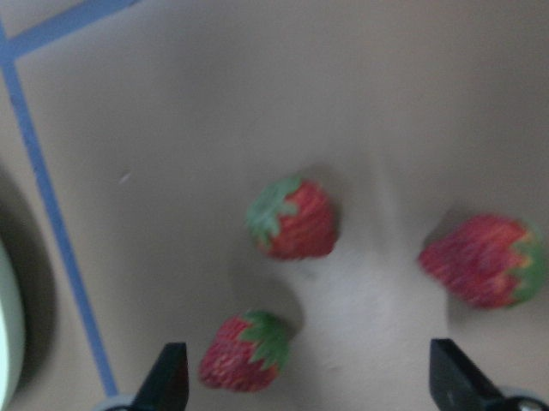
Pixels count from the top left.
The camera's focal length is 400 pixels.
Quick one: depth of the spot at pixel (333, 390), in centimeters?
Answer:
It's roughly 18.2 cm from the lens.
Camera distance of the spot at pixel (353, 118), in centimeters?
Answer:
I'd say 15.0 cm.
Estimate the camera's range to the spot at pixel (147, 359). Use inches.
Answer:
The camera is 8.3 in from the spot at pixel (147, 359).
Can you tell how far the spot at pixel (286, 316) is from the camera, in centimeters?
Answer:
Looks like 18.0 cm.
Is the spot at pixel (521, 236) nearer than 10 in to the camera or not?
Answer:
yep
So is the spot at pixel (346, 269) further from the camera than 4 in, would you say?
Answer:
yep
